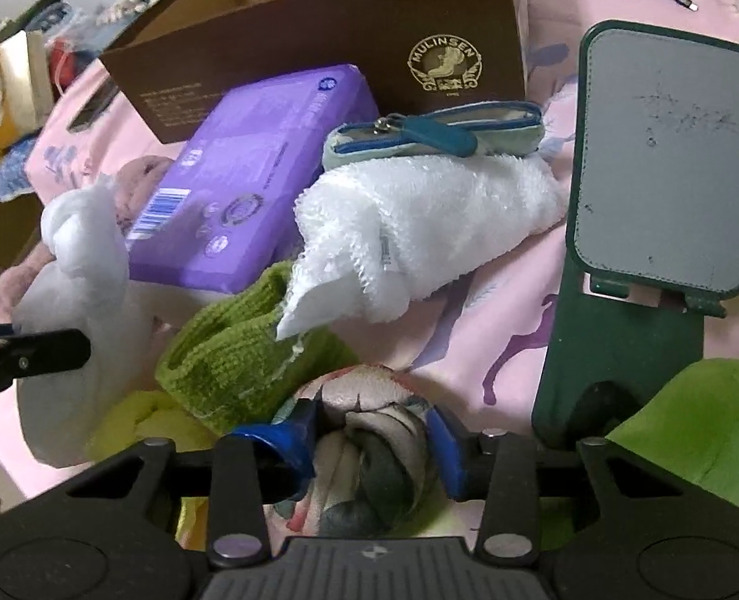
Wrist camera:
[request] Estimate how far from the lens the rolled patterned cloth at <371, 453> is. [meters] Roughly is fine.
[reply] 0.14 m.
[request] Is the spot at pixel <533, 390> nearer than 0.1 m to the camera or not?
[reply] No.
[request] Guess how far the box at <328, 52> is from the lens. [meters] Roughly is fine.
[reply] 0.24 m.
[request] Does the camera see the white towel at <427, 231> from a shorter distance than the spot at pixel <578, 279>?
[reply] Yes.
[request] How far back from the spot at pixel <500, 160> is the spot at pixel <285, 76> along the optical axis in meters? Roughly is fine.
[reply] 0.06 m.
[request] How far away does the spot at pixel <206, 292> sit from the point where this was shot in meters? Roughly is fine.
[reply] 0.18 m.
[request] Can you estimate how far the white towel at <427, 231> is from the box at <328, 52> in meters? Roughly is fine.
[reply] 0.15 m.
